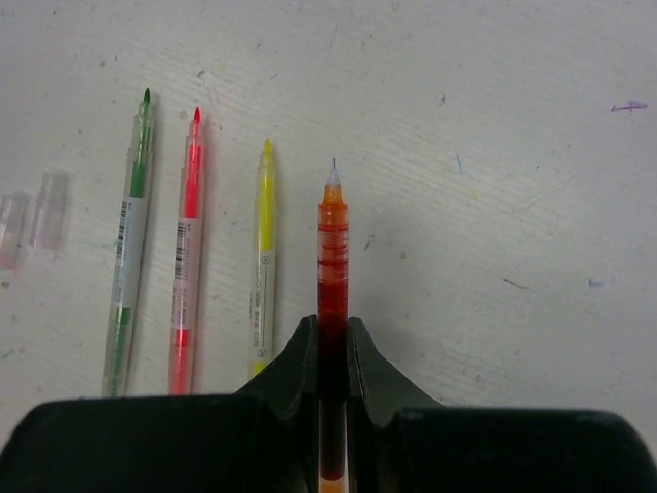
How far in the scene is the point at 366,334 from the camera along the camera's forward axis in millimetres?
124

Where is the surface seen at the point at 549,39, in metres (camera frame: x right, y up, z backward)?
(0.084, 0.084, -0.158)

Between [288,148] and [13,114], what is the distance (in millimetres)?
125

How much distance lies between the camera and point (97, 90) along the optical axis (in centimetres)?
17.3

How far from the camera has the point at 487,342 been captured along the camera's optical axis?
17.1cm

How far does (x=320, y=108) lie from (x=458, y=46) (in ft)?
0.198

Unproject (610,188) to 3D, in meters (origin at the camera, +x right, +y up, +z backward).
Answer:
(0.111, 0.026, -0.161)

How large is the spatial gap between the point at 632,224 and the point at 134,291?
8.31 inches

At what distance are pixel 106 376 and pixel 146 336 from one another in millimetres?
24

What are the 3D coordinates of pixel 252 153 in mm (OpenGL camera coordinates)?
(-36, 42, -171)

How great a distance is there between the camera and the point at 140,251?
0.571ft

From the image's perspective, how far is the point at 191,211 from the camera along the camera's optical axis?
169 millimetres

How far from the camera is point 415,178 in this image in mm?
167

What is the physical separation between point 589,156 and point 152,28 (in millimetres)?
189

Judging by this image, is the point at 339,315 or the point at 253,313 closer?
the point at 339,315

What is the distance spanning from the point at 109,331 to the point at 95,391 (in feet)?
0.116

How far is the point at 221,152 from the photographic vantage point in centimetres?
17.2

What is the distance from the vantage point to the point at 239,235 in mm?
175

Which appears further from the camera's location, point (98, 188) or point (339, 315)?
point (98, 188)

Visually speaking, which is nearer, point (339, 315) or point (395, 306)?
point (339, 315)

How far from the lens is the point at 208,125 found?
171 mm
